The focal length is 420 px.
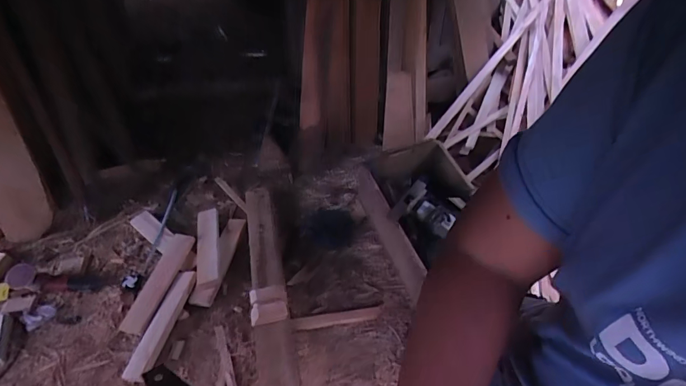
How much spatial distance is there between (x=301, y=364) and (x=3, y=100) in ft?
4.72

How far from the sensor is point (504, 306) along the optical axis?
0.36m

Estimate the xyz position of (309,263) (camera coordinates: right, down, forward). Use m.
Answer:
(-0.127, 0.264, 1.573)

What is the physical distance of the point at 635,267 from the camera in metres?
0.23

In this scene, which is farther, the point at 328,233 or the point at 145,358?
the point at 328,233

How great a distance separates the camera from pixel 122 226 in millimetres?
1771

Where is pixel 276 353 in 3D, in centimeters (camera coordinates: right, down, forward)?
(-20.5, 49.5, 129.1)

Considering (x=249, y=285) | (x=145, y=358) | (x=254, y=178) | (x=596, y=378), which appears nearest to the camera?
(x=596, y=378)

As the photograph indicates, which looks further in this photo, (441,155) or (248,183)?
(248,183)

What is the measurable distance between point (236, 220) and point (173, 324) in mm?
476

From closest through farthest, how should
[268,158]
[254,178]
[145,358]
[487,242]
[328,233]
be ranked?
[487,242]
[145,358]
[328,233]
[268,158]
[254,178]

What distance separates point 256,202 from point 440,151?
0.81 m

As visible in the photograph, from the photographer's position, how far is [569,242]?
1.038 feet

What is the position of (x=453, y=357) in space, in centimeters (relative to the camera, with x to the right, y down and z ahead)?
(9.8, 14.6, 37.0)

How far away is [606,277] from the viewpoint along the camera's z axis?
24.6 cm

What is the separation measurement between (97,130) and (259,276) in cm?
107.7

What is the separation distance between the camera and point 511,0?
206.4 centimetres

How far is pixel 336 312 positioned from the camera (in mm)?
1449

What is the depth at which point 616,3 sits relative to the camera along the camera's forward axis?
75.63 inches

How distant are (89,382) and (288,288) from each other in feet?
2.25

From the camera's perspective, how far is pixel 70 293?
152.1 cm

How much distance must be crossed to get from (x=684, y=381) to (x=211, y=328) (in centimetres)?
144.4
